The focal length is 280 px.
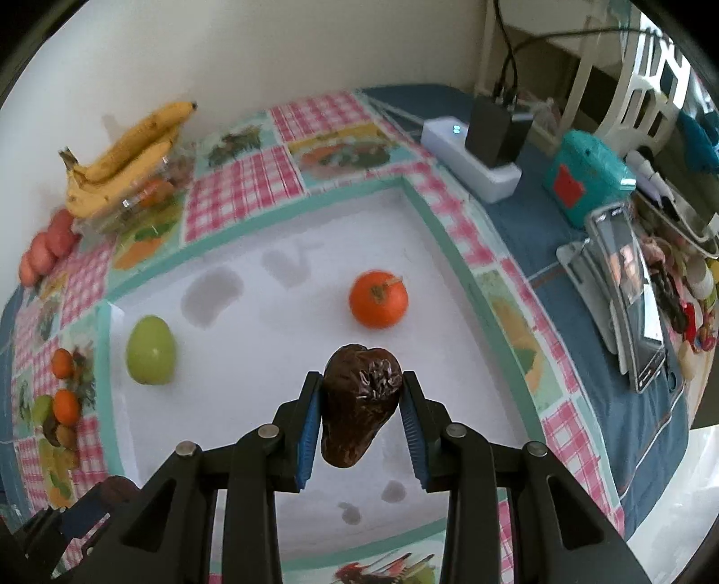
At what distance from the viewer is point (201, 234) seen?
22.0 centimetres

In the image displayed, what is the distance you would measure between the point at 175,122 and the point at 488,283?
1.212ft

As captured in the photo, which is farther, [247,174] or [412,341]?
[247,174]

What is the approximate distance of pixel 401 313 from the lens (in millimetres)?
162

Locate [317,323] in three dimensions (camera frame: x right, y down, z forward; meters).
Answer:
(-0.027, 0.010, 0.183)

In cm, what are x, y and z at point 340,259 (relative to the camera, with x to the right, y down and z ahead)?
(-1.3, -3.6, 20.1)

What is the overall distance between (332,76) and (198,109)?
21.2 cm

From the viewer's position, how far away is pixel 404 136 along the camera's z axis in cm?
27.6

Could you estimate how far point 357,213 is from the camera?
21.7 centimetres

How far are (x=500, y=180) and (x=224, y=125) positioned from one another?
395mm

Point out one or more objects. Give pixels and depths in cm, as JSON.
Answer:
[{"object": "date", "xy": [360, 404], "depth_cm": 9.6}, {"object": "white tray", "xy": [240, 367], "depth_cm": 17.3}]

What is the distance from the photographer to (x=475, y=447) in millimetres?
67

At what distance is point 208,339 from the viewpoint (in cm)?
18.2

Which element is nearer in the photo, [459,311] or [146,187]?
[459,311]

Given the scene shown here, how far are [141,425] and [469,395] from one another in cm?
24.8

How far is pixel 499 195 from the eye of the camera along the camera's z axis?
0.739 ft

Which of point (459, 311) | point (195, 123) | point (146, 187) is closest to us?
point (459, 311)

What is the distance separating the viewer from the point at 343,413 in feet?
0.322
